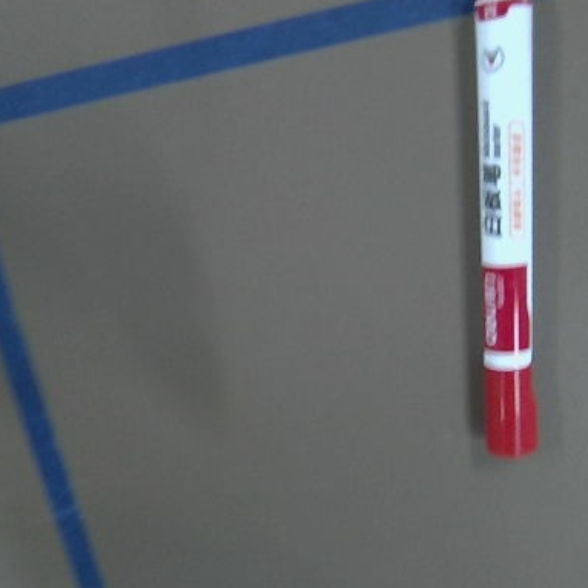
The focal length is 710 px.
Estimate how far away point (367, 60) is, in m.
0.220
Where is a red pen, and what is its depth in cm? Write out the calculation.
Location: (502, 9)
Edge pixels: (481, 222), (531, 222)
Size in pixels = 531 - 481 = 50 px
Physical size ≈ 1.6 cm
Distance = focal length * physical size / size in pixels = 710 * 1.6 / 50 = 22.7 cm
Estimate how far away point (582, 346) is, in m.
0.247
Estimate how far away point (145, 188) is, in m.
0.232
